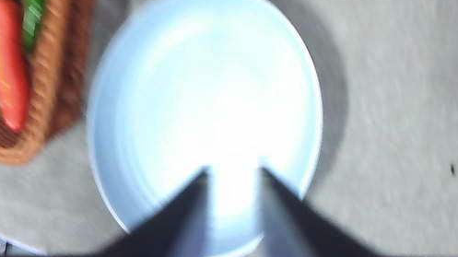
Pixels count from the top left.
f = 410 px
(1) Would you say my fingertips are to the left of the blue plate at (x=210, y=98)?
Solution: no
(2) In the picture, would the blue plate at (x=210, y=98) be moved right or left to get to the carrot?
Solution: left
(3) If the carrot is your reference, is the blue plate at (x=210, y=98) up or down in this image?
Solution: down
